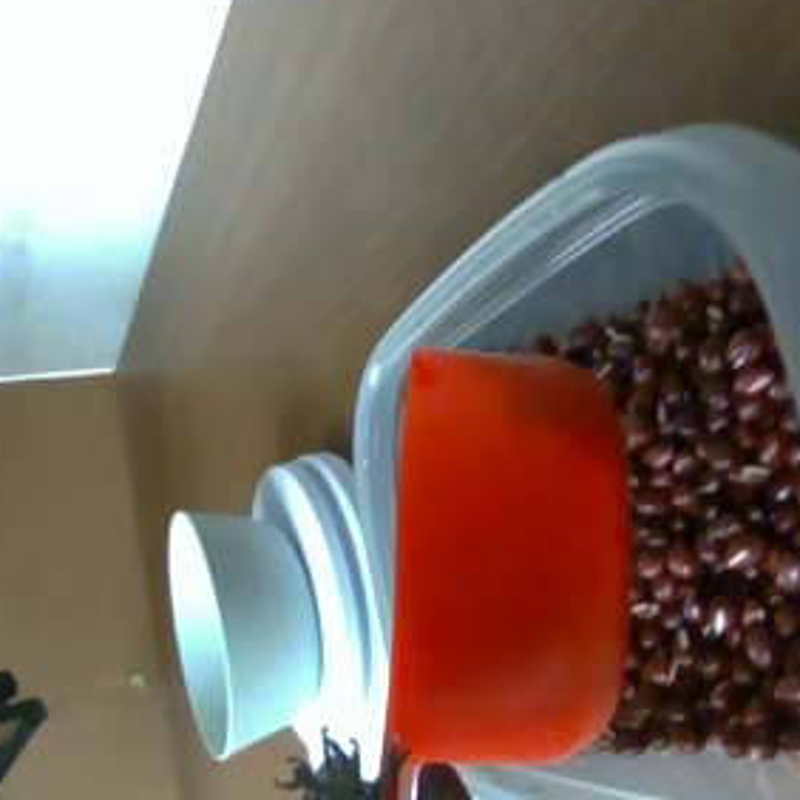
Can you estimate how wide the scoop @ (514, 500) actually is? Probably around 2.8 centimetres.
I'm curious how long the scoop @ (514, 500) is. Estimated 5.1 centimetres.
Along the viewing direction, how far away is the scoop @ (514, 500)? 10.9 centimetres.
